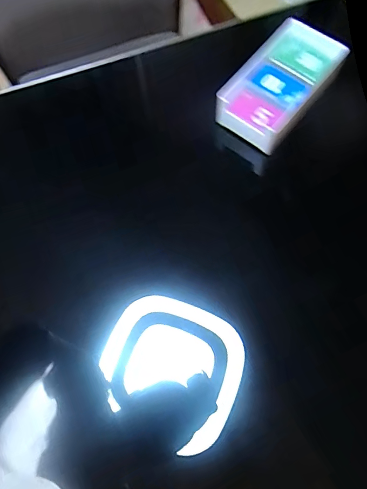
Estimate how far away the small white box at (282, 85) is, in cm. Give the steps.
Edges: (319, 31), (233, 133)
Actual span ≈ 20.8 cm
Span in the image = √((319 − 233)² + (133 − 31)²) = 133 px
Focal length ≈ 380 px
Depth = focal length × actual span ÷ span in the image = 380 × 20.8 ÷ 133 = 59.4 cm
